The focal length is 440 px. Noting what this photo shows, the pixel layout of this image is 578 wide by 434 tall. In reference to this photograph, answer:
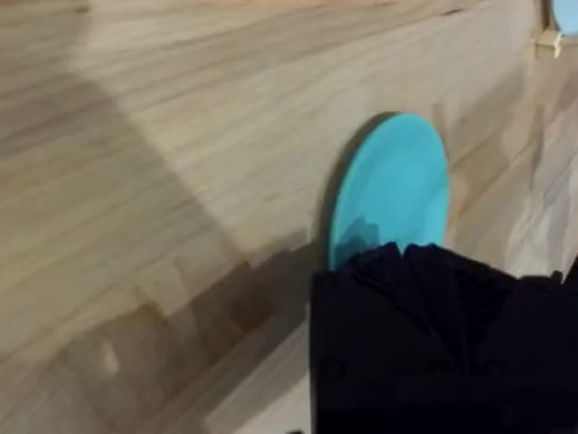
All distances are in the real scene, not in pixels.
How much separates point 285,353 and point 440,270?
0.245 ft

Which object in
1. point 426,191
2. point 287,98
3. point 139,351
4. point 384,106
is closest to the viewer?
point 139,351

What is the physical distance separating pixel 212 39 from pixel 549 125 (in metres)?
0.434

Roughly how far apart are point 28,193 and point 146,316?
0.050 m

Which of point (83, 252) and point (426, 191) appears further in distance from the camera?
point (426, 191)

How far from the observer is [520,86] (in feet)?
1.174

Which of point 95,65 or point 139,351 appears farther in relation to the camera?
point 139,351

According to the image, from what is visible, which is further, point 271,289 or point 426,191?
point 426,191

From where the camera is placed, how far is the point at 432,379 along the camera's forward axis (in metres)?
0.108

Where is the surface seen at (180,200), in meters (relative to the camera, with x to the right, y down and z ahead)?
(-0.034, -0.005, 0.137)

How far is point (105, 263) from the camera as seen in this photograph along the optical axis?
122 mm

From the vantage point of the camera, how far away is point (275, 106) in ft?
0.522

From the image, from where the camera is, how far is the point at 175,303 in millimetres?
142

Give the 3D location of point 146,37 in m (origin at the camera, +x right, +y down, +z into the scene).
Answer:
(-0.038, -0.048, 0.120)

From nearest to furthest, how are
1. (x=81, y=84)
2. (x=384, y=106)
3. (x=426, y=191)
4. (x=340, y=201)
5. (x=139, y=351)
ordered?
(x=81, y=84) → (x=139, y=351) → (x=340, y=201) → (x=384, y=106) → (x=426, y=191)

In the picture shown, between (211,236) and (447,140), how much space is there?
184mm

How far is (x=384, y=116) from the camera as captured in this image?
0.702 feet

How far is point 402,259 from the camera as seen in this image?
17.4 cm

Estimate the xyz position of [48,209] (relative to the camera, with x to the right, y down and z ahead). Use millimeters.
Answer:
(-59, -2, 109)

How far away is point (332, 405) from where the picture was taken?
109 mm

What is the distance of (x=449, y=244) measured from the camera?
0.306m

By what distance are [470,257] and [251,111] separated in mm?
254

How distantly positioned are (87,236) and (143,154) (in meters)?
0.027
